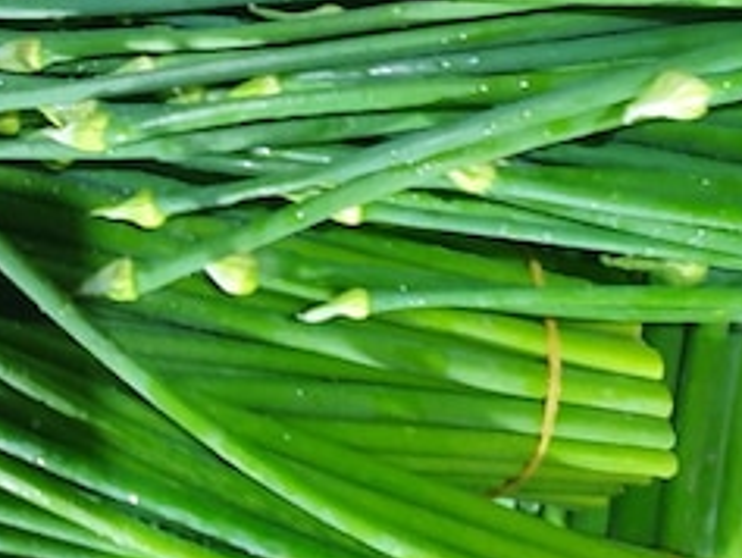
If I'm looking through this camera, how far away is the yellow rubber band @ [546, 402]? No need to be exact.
~17 inches

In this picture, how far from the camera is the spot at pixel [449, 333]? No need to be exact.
~17 inches

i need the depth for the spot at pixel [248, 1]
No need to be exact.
~17 inches

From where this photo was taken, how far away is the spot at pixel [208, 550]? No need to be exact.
~15 inches

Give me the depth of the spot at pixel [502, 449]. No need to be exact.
~17 inches

